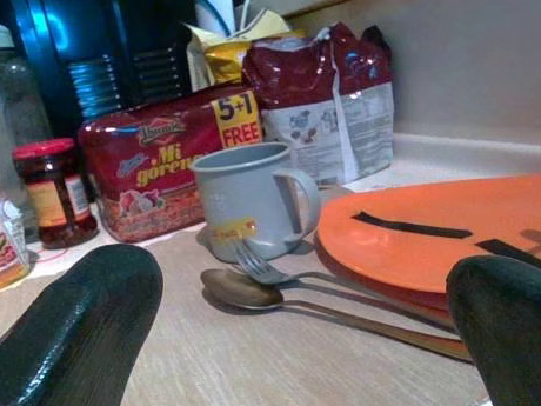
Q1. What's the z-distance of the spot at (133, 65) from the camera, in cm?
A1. 63.6 centimetres

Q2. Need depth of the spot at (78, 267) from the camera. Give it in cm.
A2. 7.9 centimetres

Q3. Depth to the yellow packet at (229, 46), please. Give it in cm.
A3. 59.5 centimetres

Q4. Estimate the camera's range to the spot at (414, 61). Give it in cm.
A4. 53.4 centimetres

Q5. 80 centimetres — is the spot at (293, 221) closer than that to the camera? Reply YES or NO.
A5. YES

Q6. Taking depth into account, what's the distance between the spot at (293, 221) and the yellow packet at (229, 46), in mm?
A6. 313 millimetres

